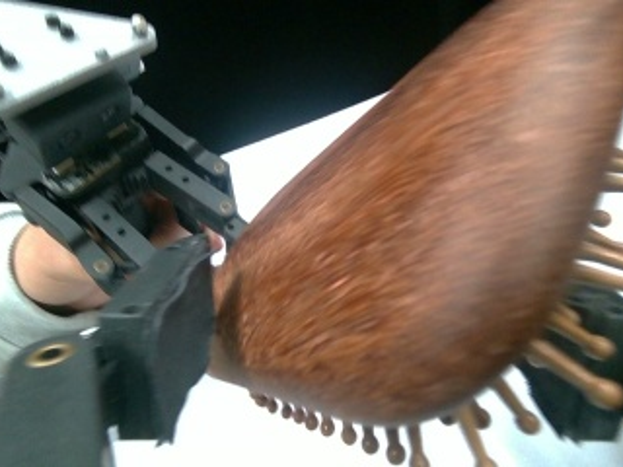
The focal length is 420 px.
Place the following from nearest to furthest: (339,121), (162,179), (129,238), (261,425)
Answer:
(129,238) → (162,179) → (261,425) → (339,121)

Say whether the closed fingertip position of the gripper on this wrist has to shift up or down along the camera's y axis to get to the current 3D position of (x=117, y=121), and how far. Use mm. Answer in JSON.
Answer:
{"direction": "up", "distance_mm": 55}

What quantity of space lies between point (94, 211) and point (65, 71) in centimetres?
5.4

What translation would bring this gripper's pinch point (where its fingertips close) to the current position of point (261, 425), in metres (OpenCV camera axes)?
(-0.036, 0.099, 0.119)

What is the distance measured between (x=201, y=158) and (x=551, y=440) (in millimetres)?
208

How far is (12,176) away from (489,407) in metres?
0.245

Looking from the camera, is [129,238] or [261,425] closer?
[129,238]

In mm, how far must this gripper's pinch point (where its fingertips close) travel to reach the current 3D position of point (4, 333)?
228

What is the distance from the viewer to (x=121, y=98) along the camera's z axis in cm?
17.5

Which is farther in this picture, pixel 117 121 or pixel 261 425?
pixel 261 425

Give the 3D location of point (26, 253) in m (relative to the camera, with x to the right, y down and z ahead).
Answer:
(-0.149, 0.011, 0.221)

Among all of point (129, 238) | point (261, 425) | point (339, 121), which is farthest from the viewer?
point (339, 121)

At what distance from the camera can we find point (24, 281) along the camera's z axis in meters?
0.225

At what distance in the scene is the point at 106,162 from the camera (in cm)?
18.0

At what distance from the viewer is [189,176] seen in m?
0.192

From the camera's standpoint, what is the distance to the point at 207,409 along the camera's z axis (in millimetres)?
247

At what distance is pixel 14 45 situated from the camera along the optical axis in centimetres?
14.6

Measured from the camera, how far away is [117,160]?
0.182m

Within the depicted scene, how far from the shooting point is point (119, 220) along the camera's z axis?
0.170 m

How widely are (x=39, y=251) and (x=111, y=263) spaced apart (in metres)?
0.079

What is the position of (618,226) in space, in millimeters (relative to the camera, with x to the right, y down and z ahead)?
(205, -5, 280)

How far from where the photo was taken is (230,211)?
18.8cm

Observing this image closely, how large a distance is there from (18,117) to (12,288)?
0.384 feet

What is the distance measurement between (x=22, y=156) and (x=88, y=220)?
4.3cm

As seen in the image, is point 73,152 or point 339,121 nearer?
point 73,152

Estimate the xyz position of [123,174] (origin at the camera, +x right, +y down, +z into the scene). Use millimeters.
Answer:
(-83, -26, 187)
